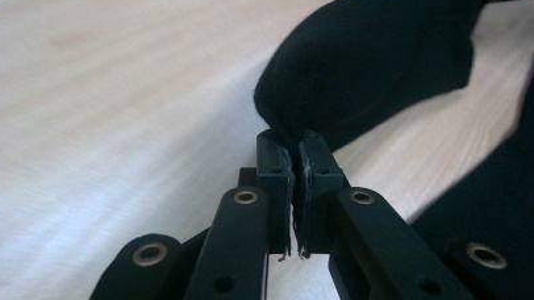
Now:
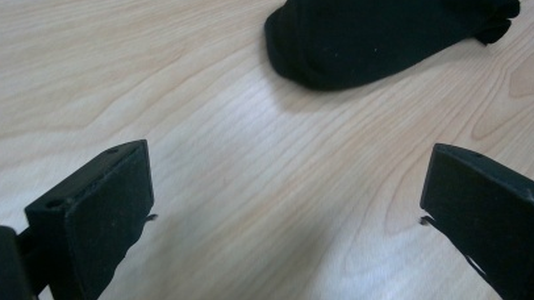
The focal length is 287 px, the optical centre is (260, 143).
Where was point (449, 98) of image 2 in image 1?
[418, 176]
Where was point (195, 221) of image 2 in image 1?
out of view
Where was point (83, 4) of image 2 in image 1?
[8, 116]
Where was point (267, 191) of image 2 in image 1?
out of view
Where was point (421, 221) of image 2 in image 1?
out of view
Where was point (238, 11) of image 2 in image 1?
[182, 98]
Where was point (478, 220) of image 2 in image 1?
on the gripper
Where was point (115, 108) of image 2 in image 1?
[41, 251]
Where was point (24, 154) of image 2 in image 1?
out of view
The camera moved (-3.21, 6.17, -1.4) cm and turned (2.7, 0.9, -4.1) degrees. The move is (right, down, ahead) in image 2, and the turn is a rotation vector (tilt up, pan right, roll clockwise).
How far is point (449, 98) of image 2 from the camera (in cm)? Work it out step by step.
Match in image 1: (418, 176)
Lens distortion: small
Without the rotation = (418, 176) rotated by (-2.7, -0.9, 4.1) degrees = (410, 201)
Disparity in y = 201 − 98 = 103 px
Pixels from centre = 201 − 143 = 58 px
Depth = (focal length × move down − pixels from centre × move ahead) ÷ disparity = (287 × 6.17 − 58 × (-1.4)) ÷ 103 = (1770.79 − (-81.2)) ÷ 103 = 1851.99 ÷ 103 = 18.0 cm
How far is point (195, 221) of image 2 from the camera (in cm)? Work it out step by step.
Match in image 1: out of view, so can't triangulate
Depth by eye ≈ 11.6 cm
